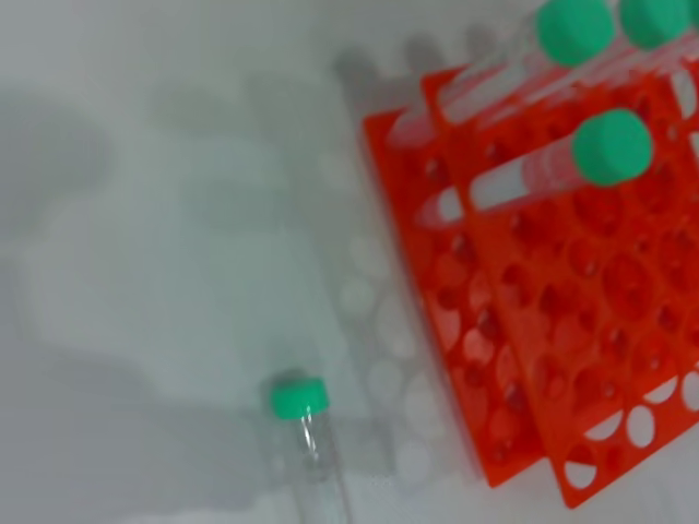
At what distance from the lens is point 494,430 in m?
0.30

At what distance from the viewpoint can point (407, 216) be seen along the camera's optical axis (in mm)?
290

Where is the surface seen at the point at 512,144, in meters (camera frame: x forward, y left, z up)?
(0.285, -0.073, 0.051)

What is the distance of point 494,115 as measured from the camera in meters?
0.25

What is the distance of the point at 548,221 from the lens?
0.28m

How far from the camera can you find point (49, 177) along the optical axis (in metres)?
0.24

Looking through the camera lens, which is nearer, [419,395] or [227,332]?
[227,332]

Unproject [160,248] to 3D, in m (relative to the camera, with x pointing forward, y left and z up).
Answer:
(0.252, 0.069, 0.006)

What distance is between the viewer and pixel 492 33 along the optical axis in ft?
1.11

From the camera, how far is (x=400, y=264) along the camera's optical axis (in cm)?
29.8

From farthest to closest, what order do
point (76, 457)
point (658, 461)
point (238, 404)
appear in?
point (658, 461) → point (238, 404) → point (76, 457)

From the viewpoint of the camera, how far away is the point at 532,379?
0.25 metres

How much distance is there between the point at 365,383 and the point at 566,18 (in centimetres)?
16.2

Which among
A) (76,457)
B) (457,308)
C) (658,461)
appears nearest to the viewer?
(76,457)

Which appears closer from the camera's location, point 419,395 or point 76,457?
point 76,457

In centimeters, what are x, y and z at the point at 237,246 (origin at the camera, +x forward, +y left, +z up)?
(26.5, 4.2, 0.7)

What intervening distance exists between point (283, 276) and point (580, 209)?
13.5cm

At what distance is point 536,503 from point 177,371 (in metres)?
0.18

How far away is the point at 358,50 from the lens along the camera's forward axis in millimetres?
301

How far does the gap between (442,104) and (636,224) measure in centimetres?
11.6

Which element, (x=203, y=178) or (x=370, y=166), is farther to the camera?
(x=370, y=166)

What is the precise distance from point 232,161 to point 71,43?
7.1 centimetres

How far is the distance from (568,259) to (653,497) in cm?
15.5
